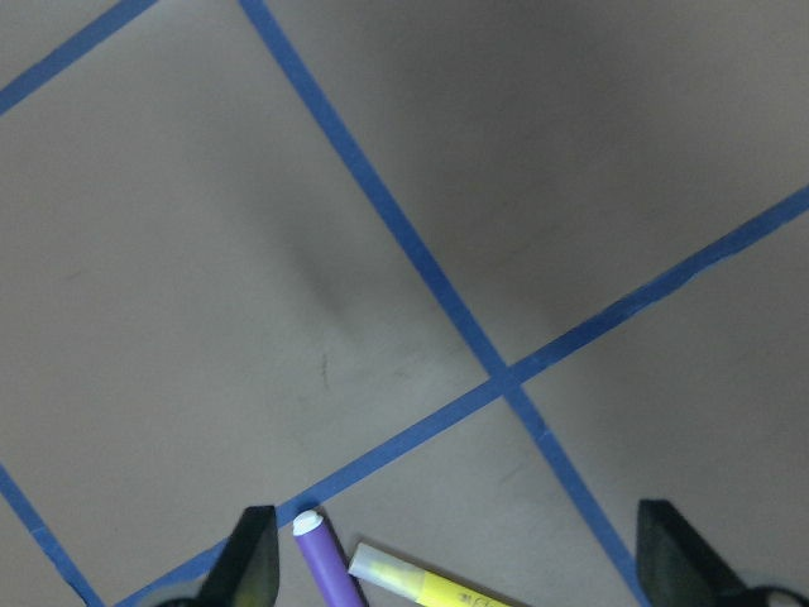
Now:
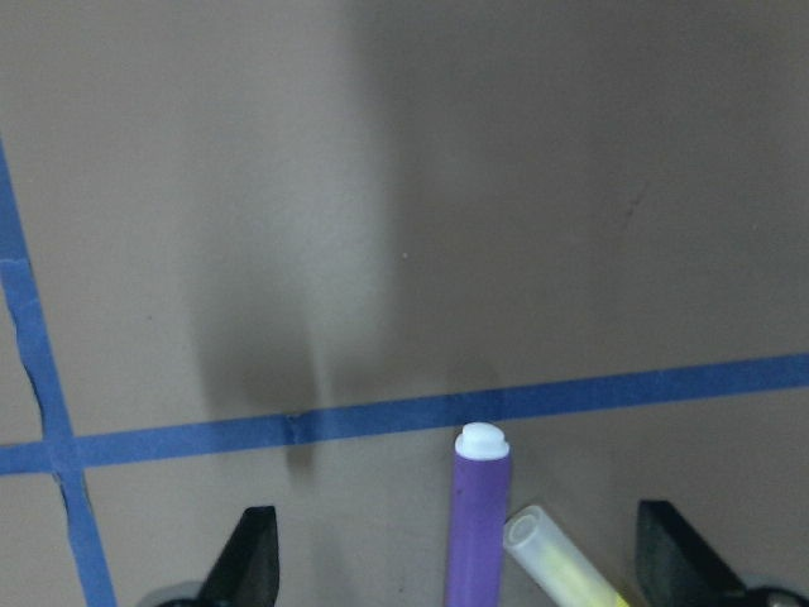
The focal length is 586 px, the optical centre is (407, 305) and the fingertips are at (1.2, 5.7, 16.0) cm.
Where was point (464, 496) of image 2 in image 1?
[307, 555]
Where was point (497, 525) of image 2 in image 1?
[336, 563]
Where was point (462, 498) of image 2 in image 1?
[306, 557]
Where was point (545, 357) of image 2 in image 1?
[322, 461]
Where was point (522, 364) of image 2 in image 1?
[312, 470]
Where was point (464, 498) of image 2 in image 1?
[308, 557]
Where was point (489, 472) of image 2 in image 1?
[315, 537]
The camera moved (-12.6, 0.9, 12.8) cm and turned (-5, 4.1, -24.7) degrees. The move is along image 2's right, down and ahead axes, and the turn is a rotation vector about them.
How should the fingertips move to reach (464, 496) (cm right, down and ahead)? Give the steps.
Same point in image 1: (307, 555)
Lens distortion: small
With the camera's turn undone = (307, 555) rotated by (5, -4.1, 24.7) degrees = (184, 430)
Disparity in x = 184 - 464 = -280 px
Pixels from centre = 184 - 407 = -223 px
Depth = (focal length · move right - pixels from centre · move ahead) / disparity = (586 · (-12.6) - (-223) · 12.8) / (-280) = (-7383.6 - (-2854.4)) / (-280) = -4529.2 / (-280) = 16.2 cm
Right of the camera = (x - centre x) · depth / focal length = (464 - 407) · 16.2 / 586 = 1.6 cm
Down from the camera = (y - centre y) · depth / focal length = (496 - 305) · 16.2 / 586 = 5.3 cm
From the fingertips = (right, down, depth) - fingertips = (1.6, 5.3, 16.2) - (1.2, 5.7, 16.0) = (0.4, -0.4, 0.2) cm
Would closing now pinch that exact spot? yes
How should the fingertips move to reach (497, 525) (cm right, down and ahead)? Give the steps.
Same point in image 1: (336, 563)
Lens distortion: small
With the camera's turn undone = (336, 563) rotated by (5, -4.1, 24.7) degrees = (207, 449)
Disparity in x = 207 - 497 = -290 px
Pixels from centre = 207 - 407 = -200 px
Depth = (focal length · move right - pixels from centre · move ahead) / disparity = (586 · (-12.6) - (-200) · 12.8) / (-290) = (-7383.6 - (-2560)) / (-290) = -4823.6 / (-290) = 16.6 cm
Right of the camera = (x - centre x) · depth / focal length = (497 - 407) · 16.6 / 586 = 2.5 cm
Down from the camera = (y - centre y) · depth / focal length = (525 - 305) · 16.6 / 586 = 6.2 cm
From the fingertips = (right, down, depth) - fingertips = (2.5, 6.2, 16.6) - (1.2, 5.7, 16.0) = (1.3, 0.5, 0.6) cm
Would closing now pinch that exact spot? maybe
